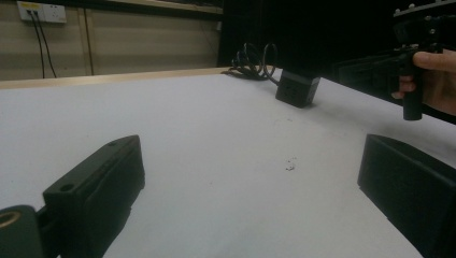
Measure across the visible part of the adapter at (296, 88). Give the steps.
Real size ≈ 5.4 cm
Edges: (291, 103), (301, 75)
Size in the image = √((301 - 291)² + (103 - 75)²) = 30 px
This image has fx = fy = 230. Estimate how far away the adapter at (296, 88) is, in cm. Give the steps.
Distance from the camera = focal length · real size / size in the image = 230 · 5.4 / 30 = 41.4 cm
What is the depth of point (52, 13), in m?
1.101
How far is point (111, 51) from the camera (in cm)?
136.8
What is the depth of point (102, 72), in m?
1.385
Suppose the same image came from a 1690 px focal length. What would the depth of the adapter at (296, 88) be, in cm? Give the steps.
Distance from the camera = focal length · real size / size in the image = 1690 · 5.4 / 30 = 304.2 cm
